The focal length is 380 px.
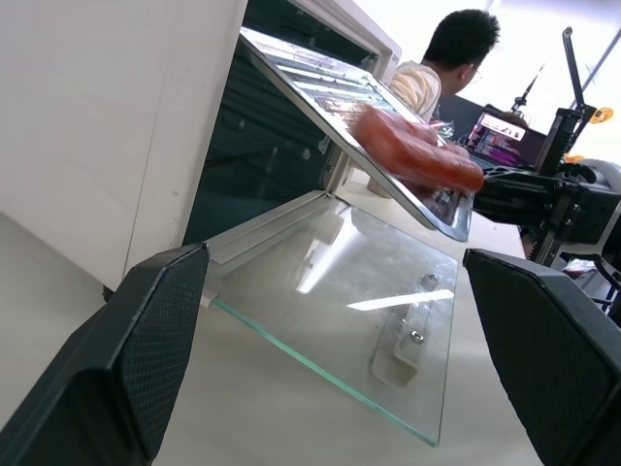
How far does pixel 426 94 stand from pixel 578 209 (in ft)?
3.065

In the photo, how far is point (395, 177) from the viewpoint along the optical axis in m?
0.161

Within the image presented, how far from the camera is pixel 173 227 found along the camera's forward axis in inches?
6.48

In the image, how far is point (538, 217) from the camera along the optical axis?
0.233m

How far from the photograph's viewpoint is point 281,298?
0.274 metres

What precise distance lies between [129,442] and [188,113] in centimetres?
11.8

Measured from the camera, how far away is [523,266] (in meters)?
0.079

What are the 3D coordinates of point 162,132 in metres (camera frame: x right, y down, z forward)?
(-0.060, -0.042, 0.153)

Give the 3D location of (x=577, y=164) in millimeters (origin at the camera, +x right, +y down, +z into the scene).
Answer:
(189, -50, 264)

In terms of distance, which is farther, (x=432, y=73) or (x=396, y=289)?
(x=432, y=73)

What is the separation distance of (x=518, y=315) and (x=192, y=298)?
7.0 cm

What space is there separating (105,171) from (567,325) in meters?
0.179

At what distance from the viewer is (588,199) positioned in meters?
0.224

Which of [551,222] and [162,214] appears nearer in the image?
[162,214]

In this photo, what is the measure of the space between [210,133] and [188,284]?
83mm

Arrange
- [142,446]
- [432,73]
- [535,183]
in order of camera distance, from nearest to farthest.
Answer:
[142,446] < [535,183] < [432,73]

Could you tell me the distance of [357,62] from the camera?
0.362 metres

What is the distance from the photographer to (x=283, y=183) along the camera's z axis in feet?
1.397

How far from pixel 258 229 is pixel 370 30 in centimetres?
17.2

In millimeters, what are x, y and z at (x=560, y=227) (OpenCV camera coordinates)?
(153, -5, 229)

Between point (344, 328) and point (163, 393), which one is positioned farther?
point (344, 328)

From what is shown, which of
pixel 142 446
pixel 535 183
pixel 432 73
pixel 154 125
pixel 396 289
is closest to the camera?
pixel 142 446

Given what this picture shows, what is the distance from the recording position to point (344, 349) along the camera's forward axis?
0.255 meters
